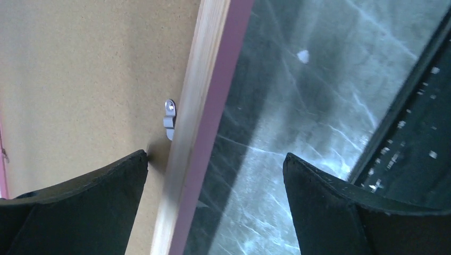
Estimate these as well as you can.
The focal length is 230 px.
Relative to the end effector, the metal clip at [169, 104] falls on the left.
The metal clip at [169, 104] is at a depth of 13.2 centimetres.
